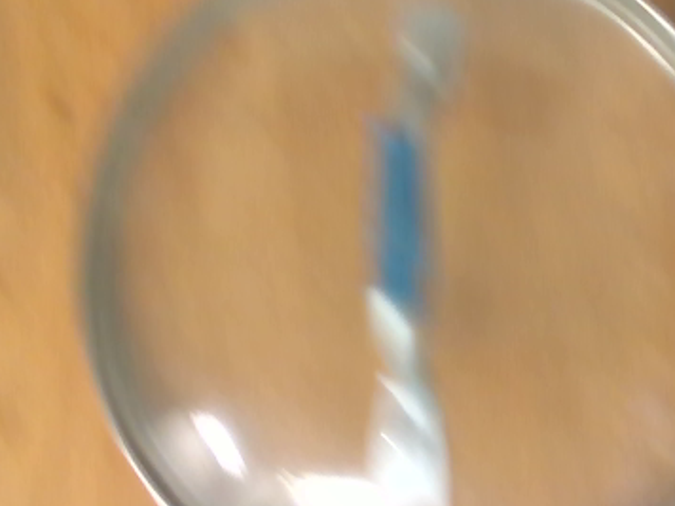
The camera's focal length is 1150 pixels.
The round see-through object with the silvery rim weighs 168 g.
Find the depth of the blurred lid located at <419, 266>. I need it in centimetres. A rough figure will do. 27 cm
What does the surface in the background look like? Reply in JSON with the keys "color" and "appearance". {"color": "orange-brown", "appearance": "wood-like"}
What's the as-the-crow-flies distance from the spot at <215, 271> to the spot at <21, 158> in centimetres? A rough figure will do. 6 cm
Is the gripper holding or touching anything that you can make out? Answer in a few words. Nothing clear; no gripper fingers identifiable
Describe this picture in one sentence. A blurry close-up shows a large, round, see-through object with a shiny silvery rim over an orange-brown surface, with a long blue and whitish shape running down the middle.
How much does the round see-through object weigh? The round see-through object weighs 168 g.
Measure the straight-line distance from the spot at <107, 404> to the blurred lid located at <419, 266>. I need it in centimetres. A rough figure will do. 8 cm
